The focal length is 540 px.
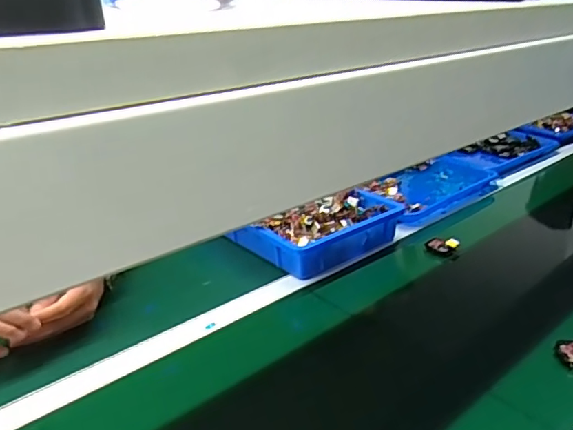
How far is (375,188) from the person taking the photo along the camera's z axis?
3.577ft

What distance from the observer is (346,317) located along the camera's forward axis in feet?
2.439

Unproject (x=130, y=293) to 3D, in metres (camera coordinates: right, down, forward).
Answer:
(-0.220, 0.112, 0.779)

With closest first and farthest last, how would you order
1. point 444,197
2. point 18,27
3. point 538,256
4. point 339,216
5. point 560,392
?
point 18,27
point 560,392
point 339,216
point 444,197
point 538,256

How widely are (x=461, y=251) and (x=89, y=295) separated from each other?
1007 mm

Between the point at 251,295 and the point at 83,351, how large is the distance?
22.8cm

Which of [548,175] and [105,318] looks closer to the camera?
[105,318]

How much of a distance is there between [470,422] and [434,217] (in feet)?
1.601

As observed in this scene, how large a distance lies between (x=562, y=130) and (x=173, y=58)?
59.94 inches

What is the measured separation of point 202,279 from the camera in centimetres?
82.0

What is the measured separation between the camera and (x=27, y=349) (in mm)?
698

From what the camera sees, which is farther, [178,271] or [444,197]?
[444,197]

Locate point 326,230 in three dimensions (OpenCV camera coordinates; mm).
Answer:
(68, 26, 905)

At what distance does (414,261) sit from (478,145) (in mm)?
608

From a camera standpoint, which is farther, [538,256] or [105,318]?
[538,256]

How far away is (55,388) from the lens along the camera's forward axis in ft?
2.101

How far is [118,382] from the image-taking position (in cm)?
65.6

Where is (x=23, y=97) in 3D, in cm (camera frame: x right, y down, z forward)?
(-6.0, -2.7, 12.6)

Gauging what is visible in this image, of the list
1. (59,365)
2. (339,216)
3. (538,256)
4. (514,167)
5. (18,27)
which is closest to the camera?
(18,27)

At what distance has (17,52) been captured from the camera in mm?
123

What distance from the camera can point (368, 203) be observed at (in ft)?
3.097

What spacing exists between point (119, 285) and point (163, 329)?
104mm

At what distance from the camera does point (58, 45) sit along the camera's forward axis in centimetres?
12.7
